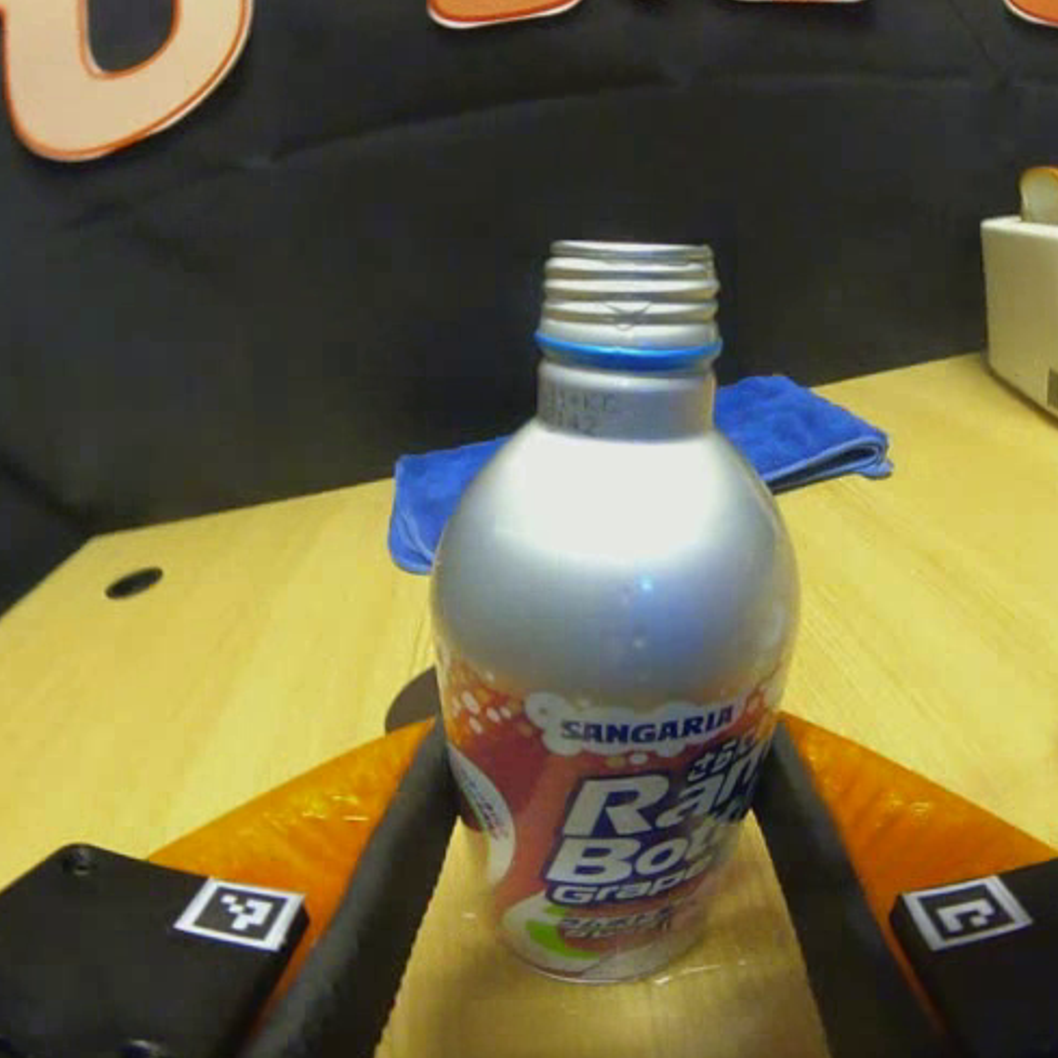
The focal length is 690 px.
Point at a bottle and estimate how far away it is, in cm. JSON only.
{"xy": [613, 550], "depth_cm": 8.7}
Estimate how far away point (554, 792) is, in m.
0.092
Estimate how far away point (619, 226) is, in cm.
47.9
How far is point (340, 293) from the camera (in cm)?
47.0
